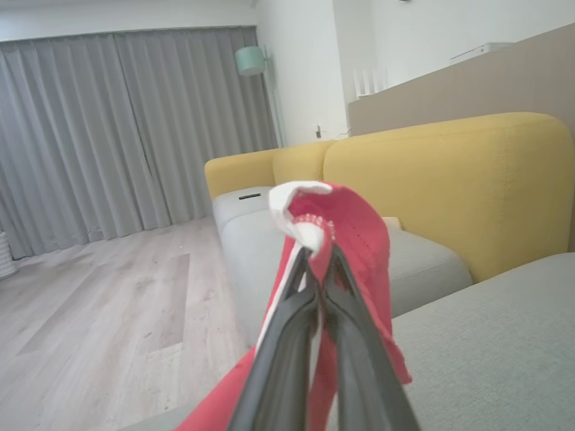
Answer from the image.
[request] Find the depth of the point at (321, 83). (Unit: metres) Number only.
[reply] 2.16
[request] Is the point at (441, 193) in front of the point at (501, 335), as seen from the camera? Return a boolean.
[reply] False
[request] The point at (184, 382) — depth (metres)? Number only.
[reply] 0.95
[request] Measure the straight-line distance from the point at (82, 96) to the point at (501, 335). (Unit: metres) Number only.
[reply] 3.91
